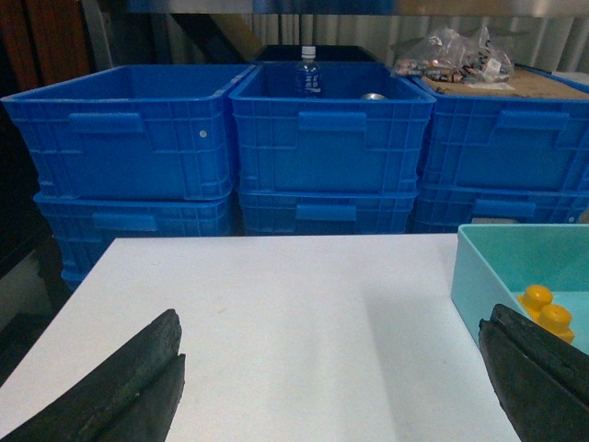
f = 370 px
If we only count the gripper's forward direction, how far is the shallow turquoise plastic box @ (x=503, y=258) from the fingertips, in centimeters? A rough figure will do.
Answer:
30 centimeters.
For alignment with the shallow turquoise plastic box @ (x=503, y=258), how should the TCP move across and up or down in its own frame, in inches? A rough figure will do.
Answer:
Right: 10 inches, down: 8 inches.
